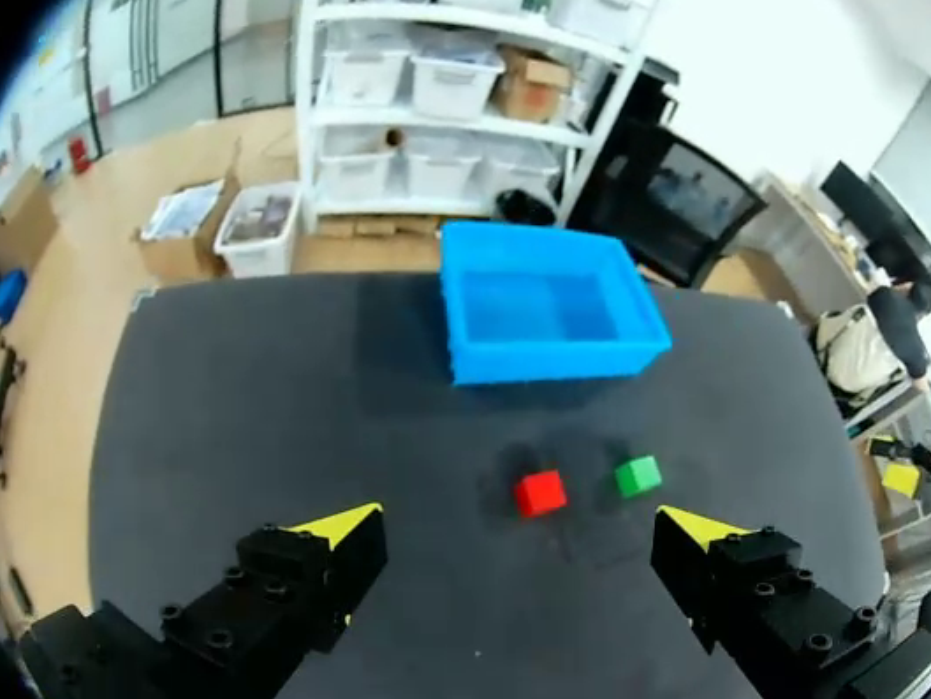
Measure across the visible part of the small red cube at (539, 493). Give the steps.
True span: about 3.8 cm
Opposite edges: (518, 499), (562, 487)
Apparent span = sqrt((562 - 518)^2 + (499 - 487)^2) = 46 px
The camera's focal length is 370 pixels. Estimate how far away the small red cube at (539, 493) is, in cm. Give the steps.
Distance from the camera = focal length * true span / apparent span = 370 * 3.8 / 46 = 30.6 cm
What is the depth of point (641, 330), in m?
0.407
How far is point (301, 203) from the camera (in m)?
1.200
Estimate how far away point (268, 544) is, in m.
0.065
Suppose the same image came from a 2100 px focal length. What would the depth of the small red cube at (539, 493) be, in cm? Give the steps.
Distance from the camera = focal length * true span / apparent span = 2100 * 3.8 / 46 = 173.5 cm
